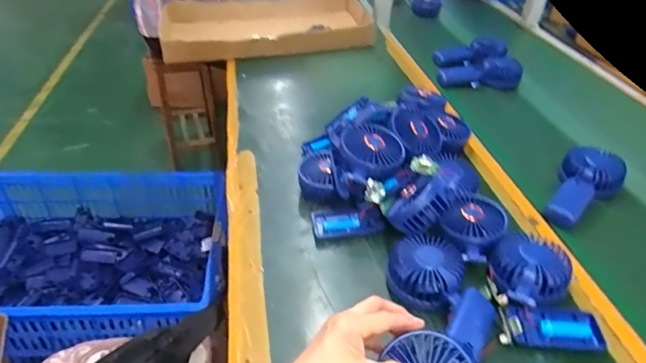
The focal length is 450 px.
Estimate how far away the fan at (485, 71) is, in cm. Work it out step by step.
Opposite edges: (437, 73), (523, 73)
Real size ~ 18.6 cm
Size in pixels = 523 - 437 = 86 px
Distance from the camera = focal length * real size / size in pixels = 450 * 18.6 / 86 = 97.3 cm
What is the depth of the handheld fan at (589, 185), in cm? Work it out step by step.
Opposite edges: (600, 148), (568, 228)
Real size ~ 12.7 cm
Size in pixels = sqrt((600 - 568)**2 + (228 - 148)**2) = 86 px
Distance from the camera = focal length * real size / size in pixels = 450 * 12.7 / 86 = 66.5 cm
